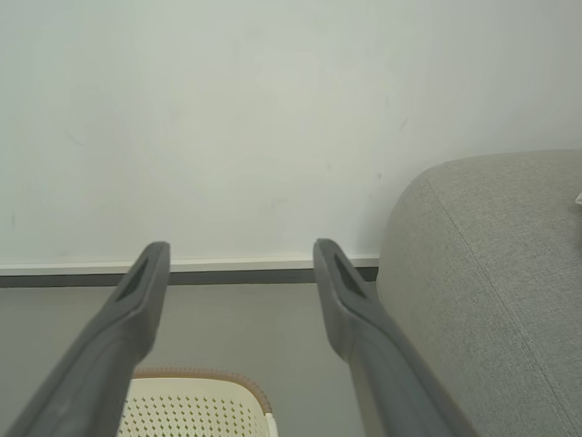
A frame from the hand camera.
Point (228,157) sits 64.5 cm from the camera.
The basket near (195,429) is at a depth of 50.1 cm.
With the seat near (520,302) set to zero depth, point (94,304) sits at 44.0 cm.
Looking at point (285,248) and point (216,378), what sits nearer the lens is point (216,378).
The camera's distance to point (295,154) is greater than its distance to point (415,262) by 19.1 cm.
